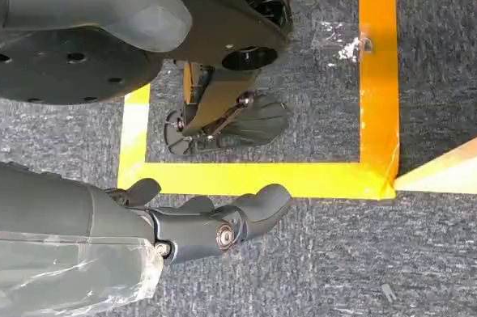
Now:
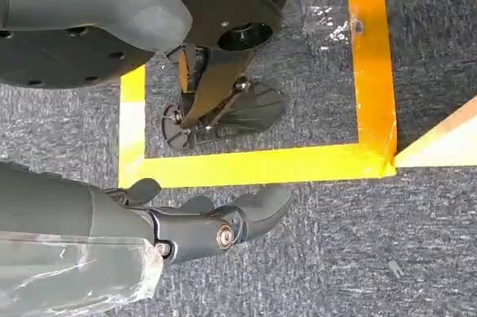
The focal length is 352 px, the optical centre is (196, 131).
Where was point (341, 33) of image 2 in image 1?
[349, 50]
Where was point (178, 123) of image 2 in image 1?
[180, 130]
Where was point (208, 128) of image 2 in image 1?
[210, 137]
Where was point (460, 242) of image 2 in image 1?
[455, 270]
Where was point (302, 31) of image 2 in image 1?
[310, 45]
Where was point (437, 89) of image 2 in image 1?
[443, 114]
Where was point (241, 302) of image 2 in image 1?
[231, 314]
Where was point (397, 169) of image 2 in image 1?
[397, 192]
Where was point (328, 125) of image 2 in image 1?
[330, 143]
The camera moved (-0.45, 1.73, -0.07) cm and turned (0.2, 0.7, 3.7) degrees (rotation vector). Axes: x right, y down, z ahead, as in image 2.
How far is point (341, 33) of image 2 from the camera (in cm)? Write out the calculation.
Same point in image 1: (349, 50)
Lens distortion: small
Without the rotation = (349, 50) rotated by (-0.2, -0.7, -3.7) degrees = (338, 42)
Parallax in y = 42 - 33 = 9 px, too small to triangulate
Depth by eye ~ 64.2 cm
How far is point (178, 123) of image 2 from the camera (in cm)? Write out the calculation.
Same point in image 1: (180, 130)
Lens distortion: small
Without the rotation = (180, 130) rotated by (-0.2, -0.7, -3.7) degrees = (176, 132)
Parallax in y = 132 - 123 = 9 px, too small to triangulate
Depth by eye ~ 66.6 cm
